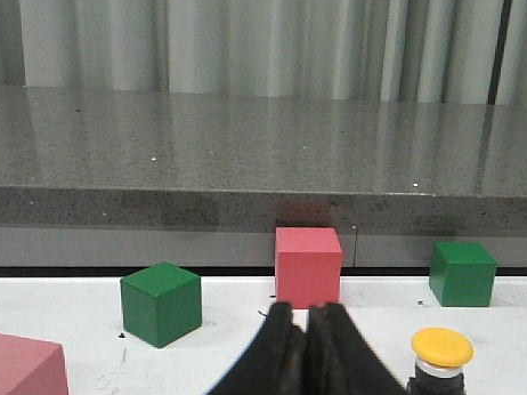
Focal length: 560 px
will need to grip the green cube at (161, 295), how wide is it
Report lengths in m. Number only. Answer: 0.064
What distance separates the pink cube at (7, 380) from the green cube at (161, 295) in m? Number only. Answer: 0.139
